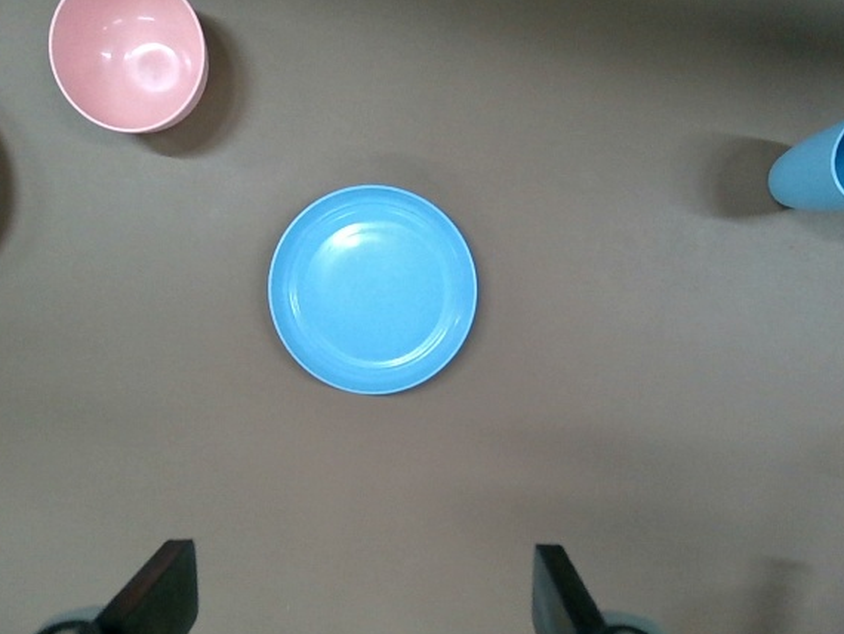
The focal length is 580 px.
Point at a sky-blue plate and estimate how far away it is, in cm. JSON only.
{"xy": [373, 289], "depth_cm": 56.1}
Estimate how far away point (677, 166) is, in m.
0.551
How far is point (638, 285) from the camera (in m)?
0.565
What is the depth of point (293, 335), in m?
0.559
